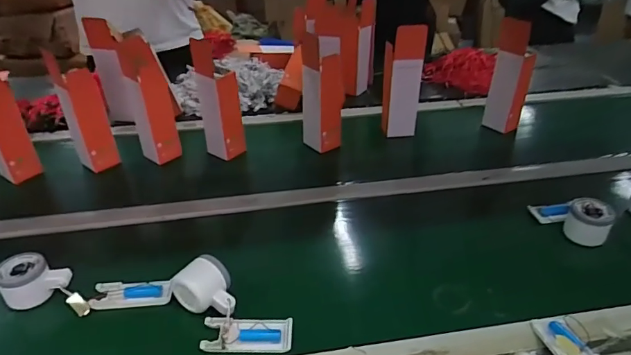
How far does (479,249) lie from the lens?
3.837 ft

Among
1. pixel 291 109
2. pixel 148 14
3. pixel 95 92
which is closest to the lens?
pixel 95 92

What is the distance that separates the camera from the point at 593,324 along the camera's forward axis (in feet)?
1.711

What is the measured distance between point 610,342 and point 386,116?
0.598 metres

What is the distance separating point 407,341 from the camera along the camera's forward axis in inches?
20.37

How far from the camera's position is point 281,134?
111.1 centimetres

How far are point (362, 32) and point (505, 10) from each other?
3.929 ft

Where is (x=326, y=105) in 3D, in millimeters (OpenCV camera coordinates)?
(21, -144, 879)

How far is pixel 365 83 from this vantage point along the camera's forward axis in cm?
119.1

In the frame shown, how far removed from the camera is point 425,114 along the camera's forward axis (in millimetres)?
1184

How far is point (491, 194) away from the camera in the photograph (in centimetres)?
106.0

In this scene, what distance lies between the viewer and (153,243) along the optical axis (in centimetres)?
104.4

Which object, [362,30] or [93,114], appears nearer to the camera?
[93,114]

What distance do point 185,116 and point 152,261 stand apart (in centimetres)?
36.0

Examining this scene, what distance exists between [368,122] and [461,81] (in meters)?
0.282

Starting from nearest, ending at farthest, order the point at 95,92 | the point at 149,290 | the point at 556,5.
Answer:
the point at 149,290 → the point at 95,92 → the point at 556,5

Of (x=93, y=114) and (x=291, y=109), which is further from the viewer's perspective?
(x=291, y=109)

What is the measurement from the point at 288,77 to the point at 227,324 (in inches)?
27.49

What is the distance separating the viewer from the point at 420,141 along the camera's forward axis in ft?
3.932

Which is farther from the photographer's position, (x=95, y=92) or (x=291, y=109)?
(x=291, y=109)

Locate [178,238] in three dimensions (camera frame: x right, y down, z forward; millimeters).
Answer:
(-326, 146, 1053)

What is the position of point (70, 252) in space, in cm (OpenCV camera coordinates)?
(-54.7, 16.6, 98.7)
